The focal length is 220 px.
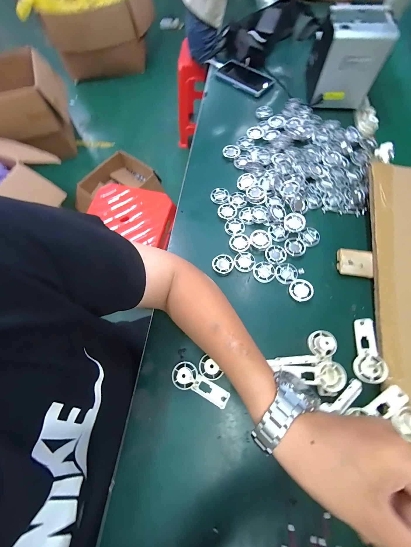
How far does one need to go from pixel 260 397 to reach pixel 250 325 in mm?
200

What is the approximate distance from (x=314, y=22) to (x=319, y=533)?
1.213m

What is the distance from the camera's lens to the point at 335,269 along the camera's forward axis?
41.6 centimetres

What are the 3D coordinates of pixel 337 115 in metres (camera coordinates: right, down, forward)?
(0.347, -0.416, 0.585)

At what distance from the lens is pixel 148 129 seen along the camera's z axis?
63.06 inches

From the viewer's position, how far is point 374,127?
1.739 feet

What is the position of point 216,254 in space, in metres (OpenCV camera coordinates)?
(0.022, -0.037, 0.428)

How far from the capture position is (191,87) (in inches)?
48.87

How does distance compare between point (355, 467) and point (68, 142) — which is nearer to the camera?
point (355, 467)

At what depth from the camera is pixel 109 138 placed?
162.8 centimetres

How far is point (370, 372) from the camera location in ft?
1.123

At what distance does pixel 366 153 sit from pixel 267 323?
466mm

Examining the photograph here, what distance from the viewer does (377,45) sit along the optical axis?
1.522ft

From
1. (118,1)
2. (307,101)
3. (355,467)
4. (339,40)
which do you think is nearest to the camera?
(355,467)

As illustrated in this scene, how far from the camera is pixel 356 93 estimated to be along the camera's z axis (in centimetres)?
53.8

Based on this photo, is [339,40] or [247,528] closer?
[247,528]

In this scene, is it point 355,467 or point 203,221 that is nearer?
point 355,467

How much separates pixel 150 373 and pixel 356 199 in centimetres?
51.8

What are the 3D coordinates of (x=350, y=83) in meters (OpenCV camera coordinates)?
(0.340, -0.448, 0.525)

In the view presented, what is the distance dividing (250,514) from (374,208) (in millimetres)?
546

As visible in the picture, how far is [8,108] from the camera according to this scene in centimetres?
117.4

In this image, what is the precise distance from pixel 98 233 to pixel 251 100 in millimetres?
605

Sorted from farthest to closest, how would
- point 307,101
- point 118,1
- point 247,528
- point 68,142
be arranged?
point 118,1 > point 68,142 > point 307,101 > point 247,528
